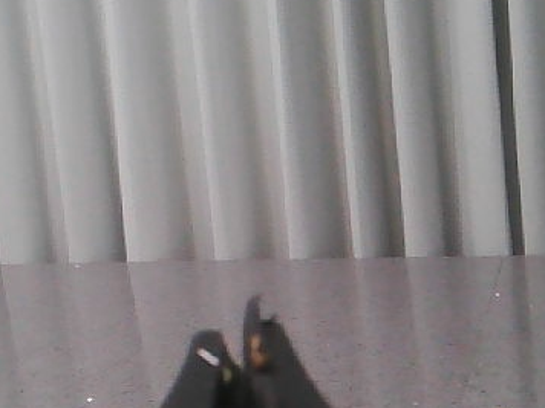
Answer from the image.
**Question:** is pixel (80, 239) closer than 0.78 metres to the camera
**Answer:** No

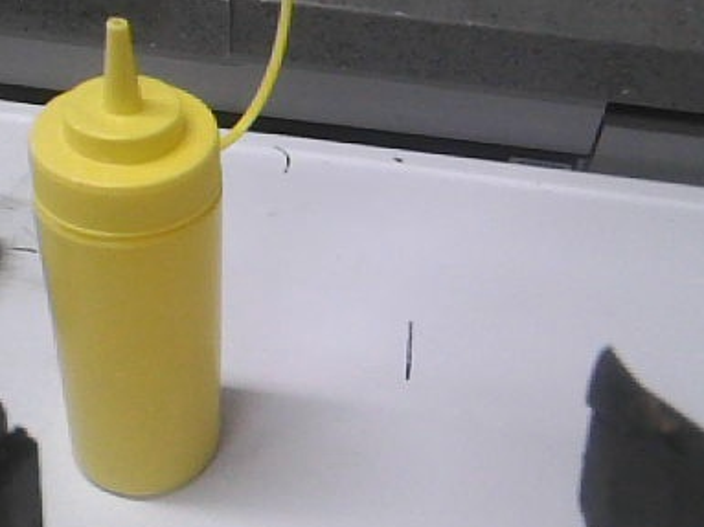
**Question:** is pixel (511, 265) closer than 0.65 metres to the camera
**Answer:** Yes

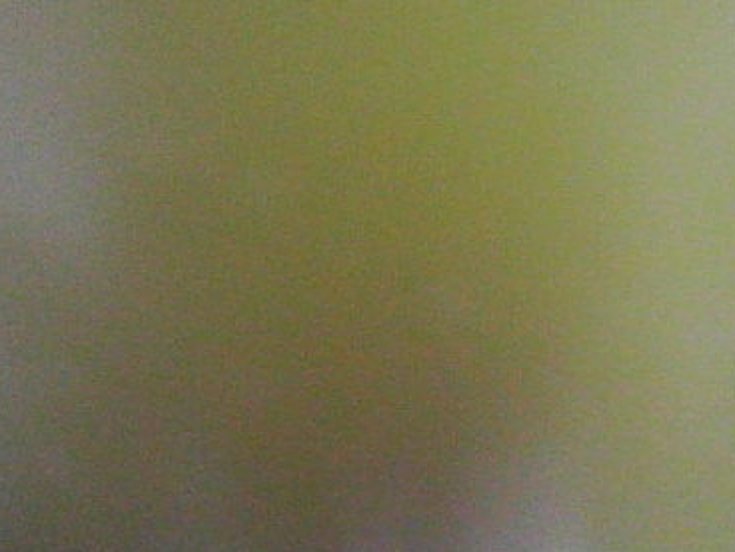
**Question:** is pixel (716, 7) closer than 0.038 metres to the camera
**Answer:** No

